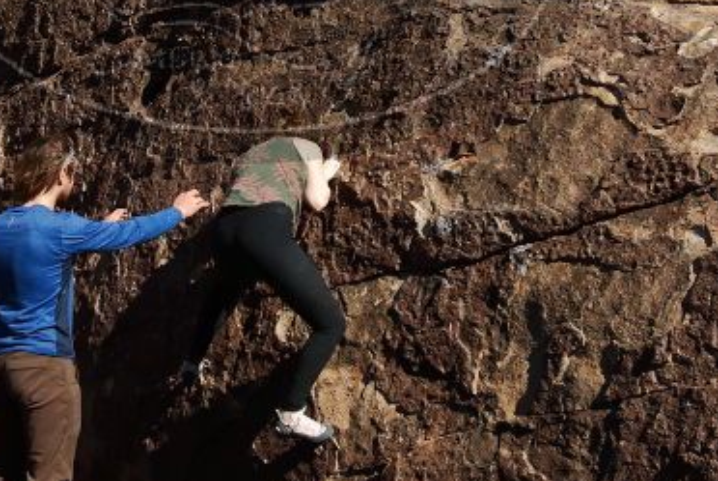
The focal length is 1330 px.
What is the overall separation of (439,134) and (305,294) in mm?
646

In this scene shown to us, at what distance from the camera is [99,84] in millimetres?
4950

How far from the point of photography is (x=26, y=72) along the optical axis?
5307 mm

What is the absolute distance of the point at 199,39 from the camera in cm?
468

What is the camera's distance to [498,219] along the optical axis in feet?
12.5

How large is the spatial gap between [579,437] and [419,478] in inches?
18.3

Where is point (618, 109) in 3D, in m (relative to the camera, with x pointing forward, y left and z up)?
(3.79, -0.73, 0.37)

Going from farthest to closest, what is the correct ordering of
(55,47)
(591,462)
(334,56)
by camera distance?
(55,47) → (334,56) → (591,462)

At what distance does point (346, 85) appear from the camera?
425cm

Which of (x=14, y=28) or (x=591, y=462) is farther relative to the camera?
(x=14, y=28)

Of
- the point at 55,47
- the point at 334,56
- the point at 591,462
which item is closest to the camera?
the point at 591,462

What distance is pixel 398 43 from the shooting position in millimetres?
4201

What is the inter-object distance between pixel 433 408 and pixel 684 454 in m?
0.72

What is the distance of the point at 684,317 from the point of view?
3.47 m

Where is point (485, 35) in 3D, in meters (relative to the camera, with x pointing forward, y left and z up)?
(4.06, -0.38, 0.62)

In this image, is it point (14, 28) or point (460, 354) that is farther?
point (14, 28)

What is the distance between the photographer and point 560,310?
3644 millimetres

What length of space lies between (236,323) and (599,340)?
115 cm

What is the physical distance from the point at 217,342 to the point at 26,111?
5.35 ft

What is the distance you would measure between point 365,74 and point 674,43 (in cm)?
95

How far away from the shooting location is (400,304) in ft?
12.8

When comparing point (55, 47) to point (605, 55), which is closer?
point (605, 55)

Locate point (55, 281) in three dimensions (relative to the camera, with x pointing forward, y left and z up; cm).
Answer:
(365, 84, -11)
